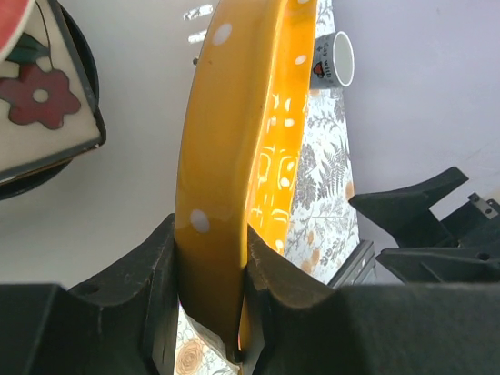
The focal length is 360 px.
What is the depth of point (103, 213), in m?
0.301
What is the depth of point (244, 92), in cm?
9.0
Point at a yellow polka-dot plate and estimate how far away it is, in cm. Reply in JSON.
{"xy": [247, 106], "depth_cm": 8.9}
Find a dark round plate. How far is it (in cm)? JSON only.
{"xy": [21, 186], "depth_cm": 19.9}
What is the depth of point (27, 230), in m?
0.257
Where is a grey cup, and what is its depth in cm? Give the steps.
Location: (332, 67)
Edges: (332, 33), (332, 87)
Span in the image = 87 - 33 = 54 px
Actual span ~ 6.6 cm
Depth = focal length * actual span / span in the image = 360 * 6.6 / 54 = 44.0 cm
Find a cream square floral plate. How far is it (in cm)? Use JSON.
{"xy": [27, 119], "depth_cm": 19.5}
